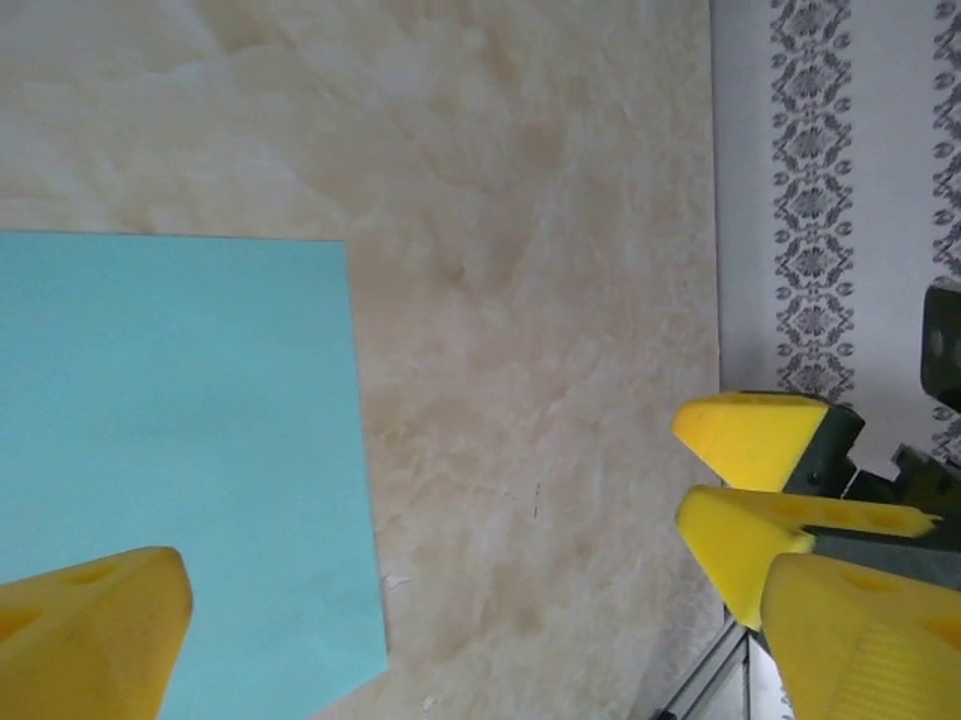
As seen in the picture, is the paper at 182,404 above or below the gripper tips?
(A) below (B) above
(B) above
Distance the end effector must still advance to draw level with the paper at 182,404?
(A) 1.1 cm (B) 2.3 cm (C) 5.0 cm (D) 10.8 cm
(D) 10.8 cm
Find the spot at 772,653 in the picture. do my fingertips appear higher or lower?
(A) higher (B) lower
(A) higher
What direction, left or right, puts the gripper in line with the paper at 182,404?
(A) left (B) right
(A) left
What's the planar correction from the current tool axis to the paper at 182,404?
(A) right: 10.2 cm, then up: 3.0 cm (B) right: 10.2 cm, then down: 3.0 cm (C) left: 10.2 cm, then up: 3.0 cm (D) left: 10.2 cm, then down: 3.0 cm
(D) left: 10.2 cm, then down: 3.0 cm
